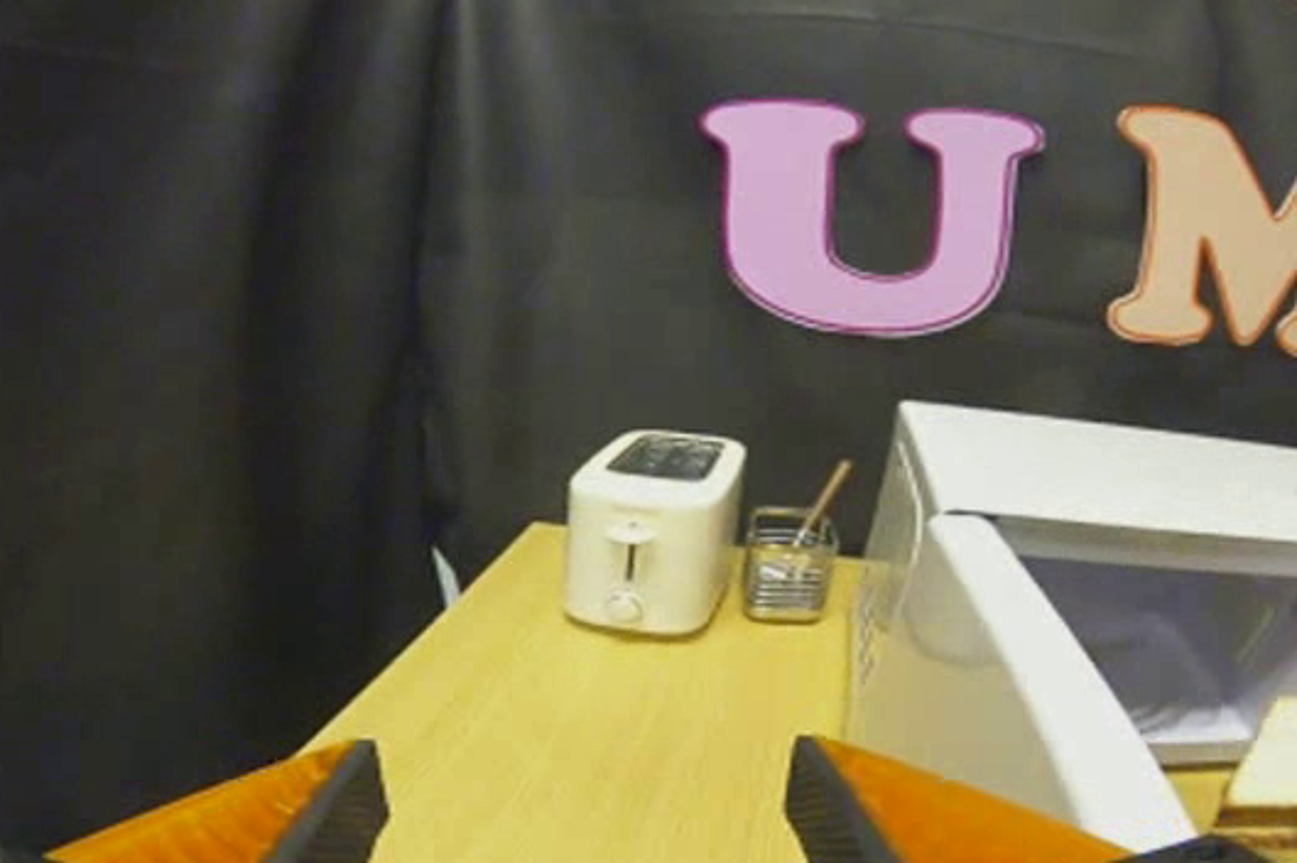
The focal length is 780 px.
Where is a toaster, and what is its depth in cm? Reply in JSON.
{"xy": [650, 491], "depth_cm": 58.4}
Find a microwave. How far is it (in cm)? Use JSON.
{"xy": [1185, 552], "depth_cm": 31.2}
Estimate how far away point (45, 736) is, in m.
0.448
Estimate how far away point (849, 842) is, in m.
0.104
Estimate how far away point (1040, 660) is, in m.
0.215
